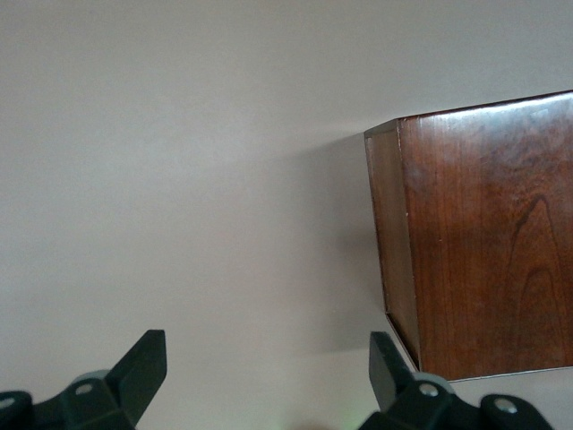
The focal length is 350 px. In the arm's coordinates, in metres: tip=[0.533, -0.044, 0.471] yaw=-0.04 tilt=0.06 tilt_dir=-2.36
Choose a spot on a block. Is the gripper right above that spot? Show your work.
Block: pixel (472, 183)
Where the gripper would land: (294, 218)
Error right in the image ≈ 0.216 m
Error up in the image ≈ 0.068 m
Image right, in the arm's axes = (cos(yaw), sin(yaw)) = (cos(-0.04), sin(-0.04)) = (0.999, -0.040)
Image up, in the arm's axes = (-sin(yaw), cos(yaw)) = (0.040, 0.999)
Move = error right × image right + error up × image up = 0.216 × (0.999, -0.040) + 0.068 × (0.040, 0.999) = (0.219, 0.059) m
Target = tip + move = (0.533, -0.044) + (0.219, 0.059) = (0.752, 0.015) m
Distance to move = √(0.219² + 0.059²) = 0.227 m
Lined up (within 0.02 m)? 0.227 ≥ 0.02, so no
